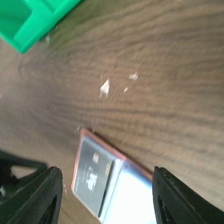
Report fingertip-to-bin @ [26, 24] range.
[A] 43.1 inches [B] 89.8 inches [C] 9.9 inches [D] 20.7 inches
Answer: C
